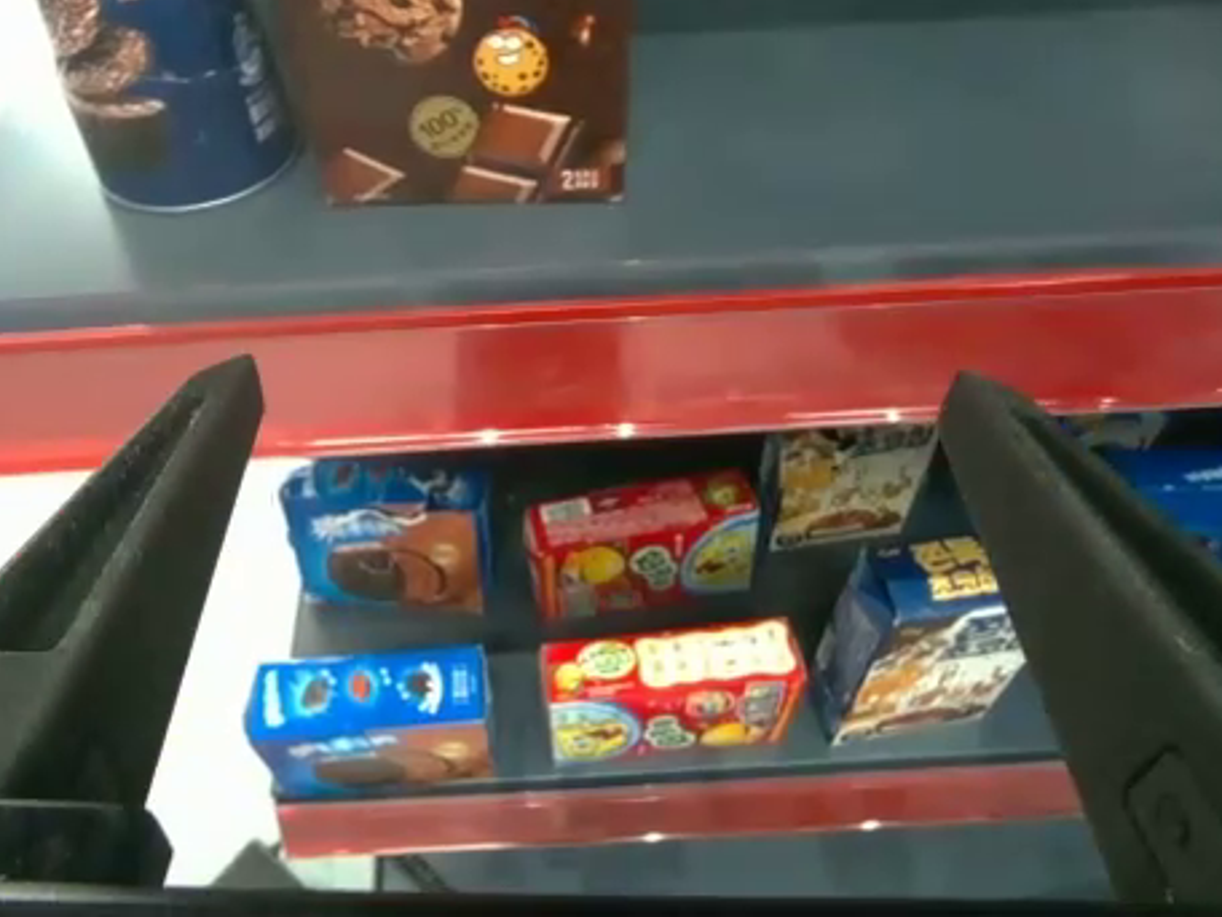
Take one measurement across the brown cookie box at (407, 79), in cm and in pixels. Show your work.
Real span ≈ 9.1 cm
Edge pixels: (285, 79), (628, 79)
Span in pixels = 628 - 285 = 343 px
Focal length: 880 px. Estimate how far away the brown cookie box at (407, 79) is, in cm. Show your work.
Distance from the camera = focal length × real span / span in pixels = 880 × 9.1 / 343 = 23.3 cm
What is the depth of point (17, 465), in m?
0.252
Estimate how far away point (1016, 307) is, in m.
0.236
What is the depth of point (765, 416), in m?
0.249
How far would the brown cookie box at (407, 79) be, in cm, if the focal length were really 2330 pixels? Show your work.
Distance from the camera = focal length × real span / span in pixels = 2330 × 9.1 / 343 = 61.8 cm
